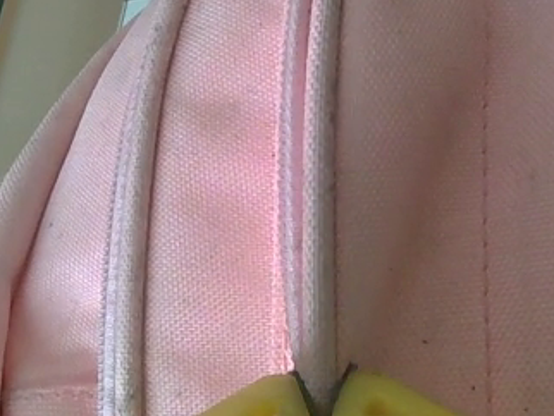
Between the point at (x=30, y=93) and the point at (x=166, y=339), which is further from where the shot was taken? point at (x=30, y=93)
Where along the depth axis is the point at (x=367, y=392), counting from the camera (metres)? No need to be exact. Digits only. 0.08
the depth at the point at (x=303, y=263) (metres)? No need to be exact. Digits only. 0.09
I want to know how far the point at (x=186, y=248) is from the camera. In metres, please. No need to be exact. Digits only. 0.12
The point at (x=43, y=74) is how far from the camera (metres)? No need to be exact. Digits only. 0.77
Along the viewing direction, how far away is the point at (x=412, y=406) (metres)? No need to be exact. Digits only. 0.08
